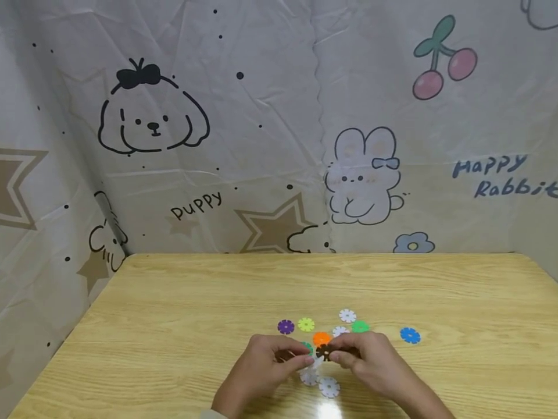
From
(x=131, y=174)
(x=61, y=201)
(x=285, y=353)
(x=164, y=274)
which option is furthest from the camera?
(x=164, y=274)

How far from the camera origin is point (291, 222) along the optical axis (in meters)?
0.69

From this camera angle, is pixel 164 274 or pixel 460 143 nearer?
pixel 460 143

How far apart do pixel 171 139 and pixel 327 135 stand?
32.2 cm

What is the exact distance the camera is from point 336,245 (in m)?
0.73

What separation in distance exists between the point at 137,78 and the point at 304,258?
568mm

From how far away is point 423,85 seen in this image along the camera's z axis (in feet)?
1.66

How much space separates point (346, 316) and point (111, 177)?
611 millimetres

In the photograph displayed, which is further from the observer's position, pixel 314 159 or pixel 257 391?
pixel 314 159

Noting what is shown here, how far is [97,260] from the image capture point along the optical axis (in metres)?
0.63

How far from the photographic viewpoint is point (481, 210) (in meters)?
0.65

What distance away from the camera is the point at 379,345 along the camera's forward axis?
0.39 metres

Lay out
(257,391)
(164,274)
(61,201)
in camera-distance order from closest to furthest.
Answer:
(257,391), (61,201), (164,274)

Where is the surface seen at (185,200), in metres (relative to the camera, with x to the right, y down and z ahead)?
(-0.226, -0.023, 0.677)

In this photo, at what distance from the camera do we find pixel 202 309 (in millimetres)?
603

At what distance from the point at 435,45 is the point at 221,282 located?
2.128 feet

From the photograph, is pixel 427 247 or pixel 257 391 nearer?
pixel 257 391

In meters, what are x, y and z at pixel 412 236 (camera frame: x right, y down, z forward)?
(0.316, 0.071, 0.708)

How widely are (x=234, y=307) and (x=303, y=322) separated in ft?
0.49

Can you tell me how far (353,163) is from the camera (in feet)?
2.01

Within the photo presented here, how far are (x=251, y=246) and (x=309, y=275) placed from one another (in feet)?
0.56

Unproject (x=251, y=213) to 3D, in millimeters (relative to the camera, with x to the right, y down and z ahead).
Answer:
(-65, 9, 674)

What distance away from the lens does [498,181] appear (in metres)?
0.62
